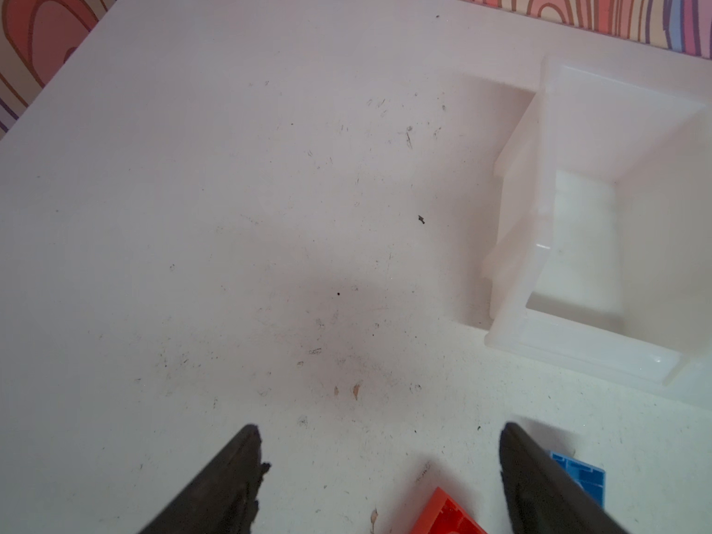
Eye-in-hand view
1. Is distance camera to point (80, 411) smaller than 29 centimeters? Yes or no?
Yes
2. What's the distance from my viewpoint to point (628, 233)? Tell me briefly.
Looks like 22 centimeters.
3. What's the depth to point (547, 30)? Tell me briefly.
That's 34 centimeters.
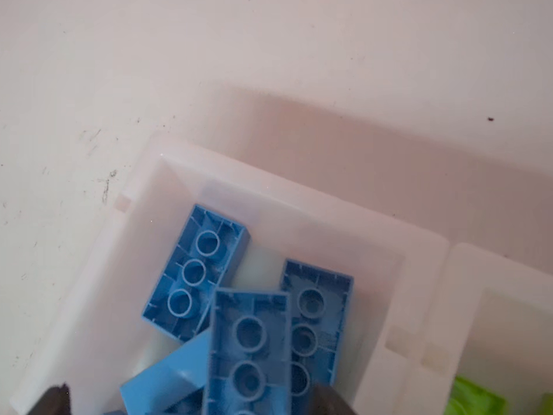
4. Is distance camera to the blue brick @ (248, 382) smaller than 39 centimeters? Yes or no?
Yes
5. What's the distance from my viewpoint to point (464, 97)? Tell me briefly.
Looks like 25 centimeters.
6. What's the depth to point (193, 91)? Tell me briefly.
That's 27 centimeters.
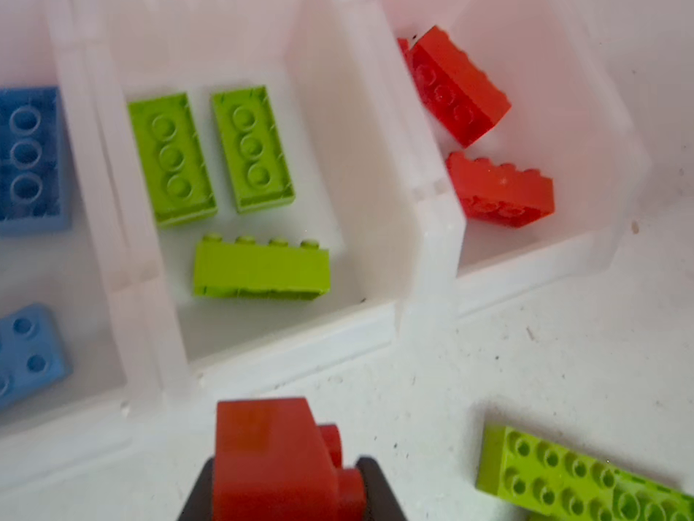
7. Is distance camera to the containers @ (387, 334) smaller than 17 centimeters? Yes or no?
No
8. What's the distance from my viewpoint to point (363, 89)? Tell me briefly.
Looks like 21 centimeters.
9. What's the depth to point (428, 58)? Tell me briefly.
That's 28 centimeters.
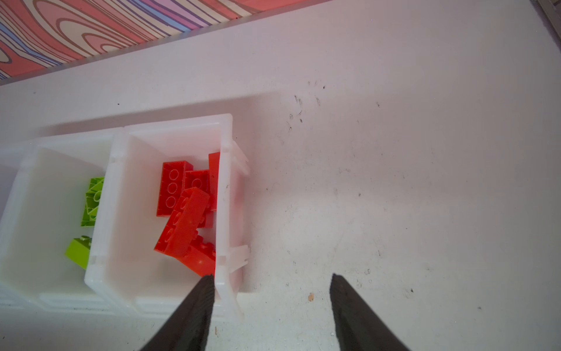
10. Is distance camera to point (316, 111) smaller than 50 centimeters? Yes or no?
Yes
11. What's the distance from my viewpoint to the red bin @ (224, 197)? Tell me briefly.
Looks like 17 centimeters.
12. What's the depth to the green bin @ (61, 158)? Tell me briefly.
That's 24 centimeters.
